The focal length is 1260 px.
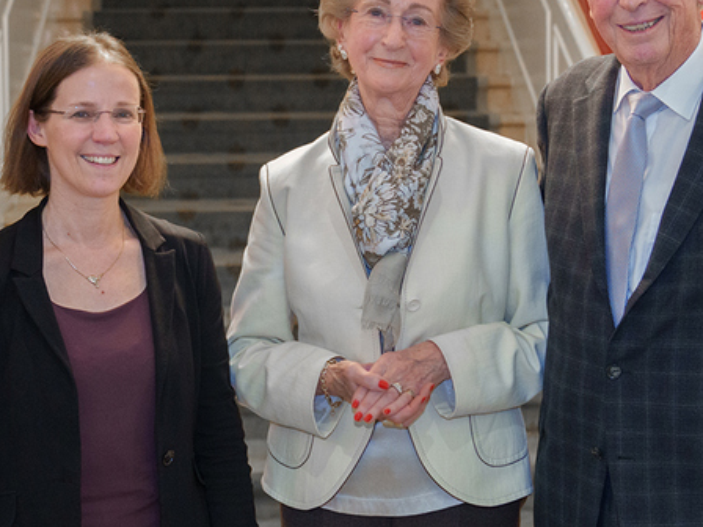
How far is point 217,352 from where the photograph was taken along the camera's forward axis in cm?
185

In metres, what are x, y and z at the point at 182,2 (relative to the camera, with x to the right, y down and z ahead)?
(-0.94, -1.46, 7.02)

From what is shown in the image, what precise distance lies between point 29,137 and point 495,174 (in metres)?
0.70

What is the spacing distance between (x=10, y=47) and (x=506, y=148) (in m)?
4.27

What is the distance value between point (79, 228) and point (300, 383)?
39cm

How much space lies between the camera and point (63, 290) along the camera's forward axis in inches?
67.6

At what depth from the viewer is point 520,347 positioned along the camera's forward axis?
191cm

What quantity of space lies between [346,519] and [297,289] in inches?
14.1

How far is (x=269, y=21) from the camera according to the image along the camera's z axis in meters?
6.87

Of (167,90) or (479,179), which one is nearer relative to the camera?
(479,179)

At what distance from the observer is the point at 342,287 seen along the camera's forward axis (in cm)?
192

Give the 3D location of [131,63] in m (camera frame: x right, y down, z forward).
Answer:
(-0.31, -0.28, 1.77)

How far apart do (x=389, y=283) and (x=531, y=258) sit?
9.2 inches

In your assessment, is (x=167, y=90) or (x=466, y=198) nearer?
(x=466, y=198)

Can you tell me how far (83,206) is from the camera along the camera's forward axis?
1.75m

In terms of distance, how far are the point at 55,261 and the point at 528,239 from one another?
28.5 inches

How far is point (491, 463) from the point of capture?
1903 mm

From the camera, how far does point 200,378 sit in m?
1.83

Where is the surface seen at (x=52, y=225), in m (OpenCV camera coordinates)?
(-0.42, -0.05, 1.76)

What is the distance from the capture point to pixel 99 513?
170 centimetres

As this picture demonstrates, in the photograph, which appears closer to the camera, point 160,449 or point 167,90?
point 160,449
